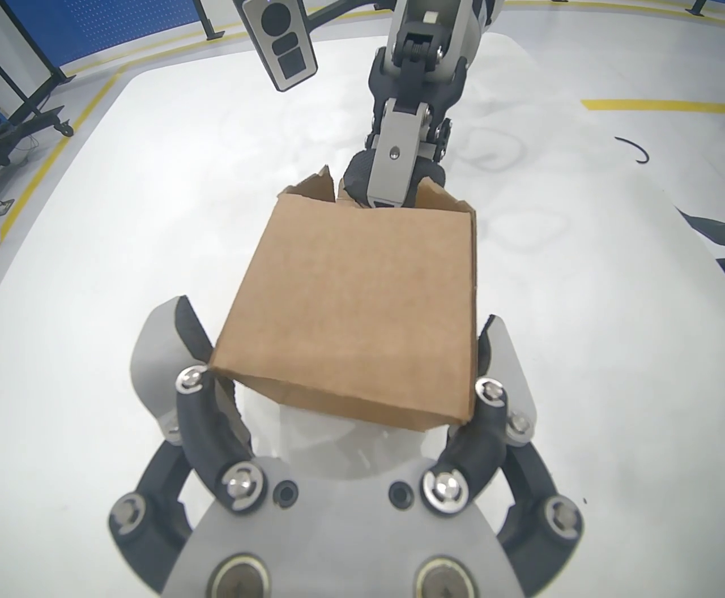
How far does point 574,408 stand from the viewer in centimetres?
14.1

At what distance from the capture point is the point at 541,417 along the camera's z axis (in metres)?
0.140

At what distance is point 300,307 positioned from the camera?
94 mm

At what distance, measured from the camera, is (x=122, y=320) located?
18.8cm

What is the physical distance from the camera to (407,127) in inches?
5.09

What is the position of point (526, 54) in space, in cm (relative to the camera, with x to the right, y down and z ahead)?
(25.3, -35.2, 34.9)

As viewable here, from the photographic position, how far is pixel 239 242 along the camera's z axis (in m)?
0.215

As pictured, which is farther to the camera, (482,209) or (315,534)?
(482,209)

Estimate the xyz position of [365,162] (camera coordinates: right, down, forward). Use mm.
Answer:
(11, -81, 153)

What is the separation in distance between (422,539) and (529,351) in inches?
5.67

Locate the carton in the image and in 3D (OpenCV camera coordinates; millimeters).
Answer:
(352, 293), at (2, -4, 96)

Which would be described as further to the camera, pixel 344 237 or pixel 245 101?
pixel 245 101

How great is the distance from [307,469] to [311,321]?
0.293 ft

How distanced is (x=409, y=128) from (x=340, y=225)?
67 millimetres

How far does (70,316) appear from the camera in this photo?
0.633 ft

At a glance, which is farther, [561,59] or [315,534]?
[561,59]

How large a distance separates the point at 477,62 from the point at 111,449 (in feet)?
1.790

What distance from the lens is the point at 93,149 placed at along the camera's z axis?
0.993 feet
